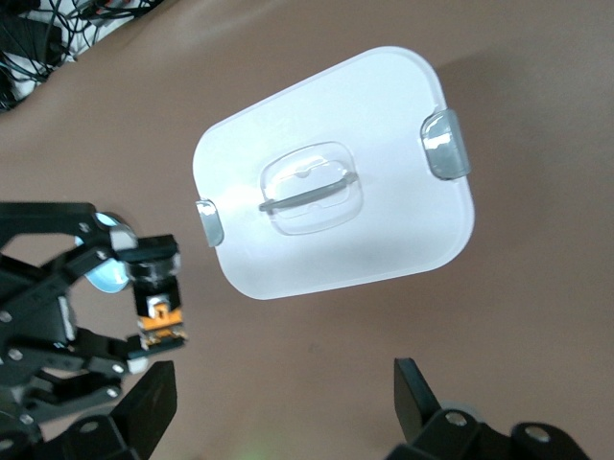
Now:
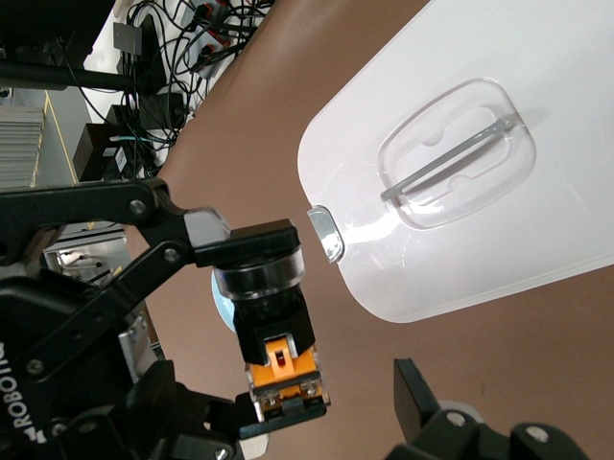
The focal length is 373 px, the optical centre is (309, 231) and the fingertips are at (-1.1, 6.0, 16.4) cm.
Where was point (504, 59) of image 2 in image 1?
[355, 135]
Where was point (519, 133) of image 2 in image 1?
[356, 186]
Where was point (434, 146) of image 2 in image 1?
[302, 178]
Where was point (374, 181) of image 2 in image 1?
[256, 191]
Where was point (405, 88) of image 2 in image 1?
[289, 130]
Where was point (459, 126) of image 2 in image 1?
[321, 171]
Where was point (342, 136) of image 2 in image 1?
[235, 150]
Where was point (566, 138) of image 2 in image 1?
[380, 198]
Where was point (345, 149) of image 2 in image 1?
[236, 161]
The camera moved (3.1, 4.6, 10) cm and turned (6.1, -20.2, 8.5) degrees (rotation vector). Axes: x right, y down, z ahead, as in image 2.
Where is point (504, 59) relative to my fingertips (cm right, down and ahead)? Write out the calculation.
Same point in image 1: (355, 135)
Lens distortion: small
Corrected for the turn = (355, 135) rotated by (-6.1, 20.2, -8.5) degrees = (484, 152)
Parallax in y = 152 - 59 = 93 px
Pixels from centre = 152 - 231 = -79 px
Depth = (focal length * move down - pixels from centre * move ahead) / parallax = (373 * 4.6 - (-79) * 10) / 93 = (1715.8 - (-790)) / 93 = 2505.8 / 93 = 26.9 cm
Right of the camera: about 14.2 cm
Down from the camera: about -12.6 cm
From the fingertips = (right, down, depth) - fingertips = (14.2, -12.6, 26.9) - (-1.1, 6.0, 16.4) = (15.3, -18.6, 10.5) cm
Between the fingers? no
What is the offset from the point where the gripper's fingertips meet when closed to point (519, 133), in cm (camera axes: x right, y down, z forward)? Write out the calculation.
Same point in image 1: (356, 186)
Lens distortion: small
Corrected for the turn = (356, 186) rotated by (-6.1, 20.2, -8.5) degrees = (495, 206)
Parallax in y = 206 - 133 = 73 px
Pixels from centre = 206 - 231 = -25 px
Depth = (focal length * move down - pixels from centre * move ahead) / parallax = (373 * 4.6 - (-25) * 10) / 73 = (1715.8 - (-250)) / 73 = 1965.8 / 73 = 26.9 cm
Right of the camera: about 15.3 cm
Down from the camera: about -7.2 cm
From the fingertips = (right, down, depth) - fingertips = (15.3, -7.2, 26.9) - (-1.1, 6.0, 16.4) = (16.4, -13.2, 10.5) cm
Between the fingers? no
